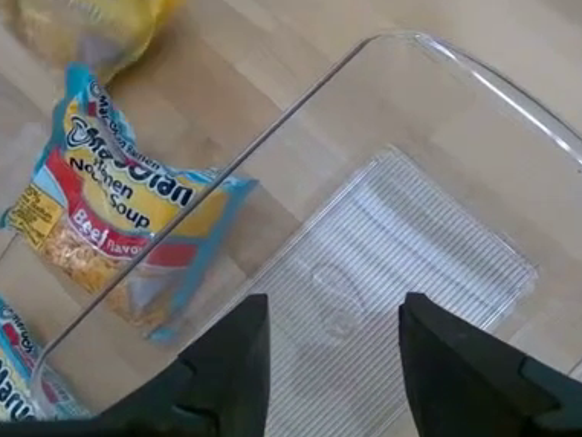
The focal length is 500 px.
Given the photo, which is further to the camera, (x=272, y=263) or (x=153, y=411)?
(x=272, y=263)

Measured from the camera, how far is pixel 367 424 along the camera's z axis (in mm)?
279

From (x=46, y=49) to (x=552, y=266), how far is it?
346mm

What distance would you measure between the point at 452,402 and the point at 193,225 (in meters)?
0.213

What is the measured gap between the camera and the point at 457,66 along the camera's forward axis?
31.9cm

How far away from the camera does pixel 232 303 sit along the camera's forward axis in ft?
1.013

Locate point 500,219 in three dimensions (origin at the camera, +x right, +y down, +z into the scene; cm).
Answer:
(12.4, 0.1, 29.2)

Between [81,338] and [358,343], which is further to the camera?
[81,338]

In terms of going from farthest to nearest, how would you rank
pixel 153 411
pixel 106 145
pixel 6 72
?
pixel 6 72, pixel 106 145, pixel 153 411

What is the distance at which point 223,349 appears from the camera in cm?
7.8

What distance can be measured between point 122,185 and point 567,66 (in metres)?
0.275

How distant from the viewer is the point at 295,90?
33.4 centimetres

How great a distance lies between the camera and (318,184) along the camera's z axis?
317 mm

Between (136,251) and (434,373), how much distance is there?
0.722 ft

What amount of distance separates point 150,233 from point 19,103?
185mm

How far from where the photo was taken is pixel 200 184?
10.69 inches

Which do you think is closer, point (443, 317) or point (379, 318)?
point (443, 317)

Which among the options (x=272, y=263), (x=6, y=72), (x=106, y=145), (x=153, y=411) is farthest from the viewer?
(x=6, y=72)

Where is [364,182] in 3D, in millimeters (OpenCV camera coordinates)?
(46, -22, 312)

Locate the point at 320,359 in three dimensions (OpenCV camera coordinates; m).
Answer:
(0.017, 0.084, 0.291)

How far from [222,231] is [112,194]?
6.4 centimetres

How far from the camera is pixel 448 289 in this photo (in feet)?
0.945

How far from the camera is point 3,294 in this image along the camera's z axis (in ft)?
1.111
